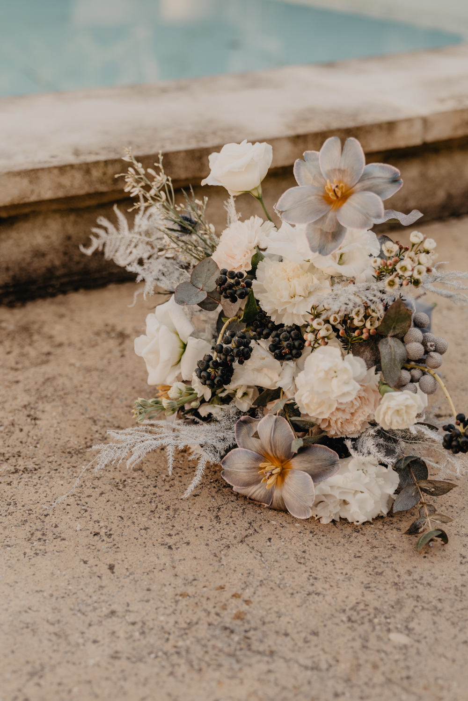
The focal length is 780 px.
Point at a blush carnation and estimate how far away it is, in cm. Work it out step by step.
Location: (354, 410)
Edge pixels: (331, 435), (378, 375)
Apparent span = sqrt((378 - 331)^2 + (435 - 375)^2) = 76 px
Actual span ≈ 5.3 cm
Depth = focal length * actual span / apparent span = 780 * 5.3 / 76 = 54.4 cm
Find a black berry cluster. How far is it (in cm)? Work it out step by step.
Location: (224, 360)
Edge pixels: (202, 384), (245, 335)
Apparent span = sqrt((245 - 202)^2 + (384 - 335)^2) = 65 px
Actual span ≈ 4.7 cm
Depth = focal length * actual span / apparent span = 780 * 4.7 / 65 = 56.4 cm
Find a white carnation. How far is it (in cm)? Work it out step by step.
Location: (355, 492)
Edge pixels: (312, 509), (397, 475)
Apparent span = sqrt((397 - 312)^2 + (509 - 475)^2) = 92 px
Actual span ≈ 6.5 cm
Depth = focal length * actual span / apparent span = 780 * 6.5 / 92 = 55.1 cm
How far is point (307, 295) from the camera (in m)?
0.548
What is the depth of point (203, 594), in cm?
51.9
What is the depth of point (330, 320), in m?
0.533
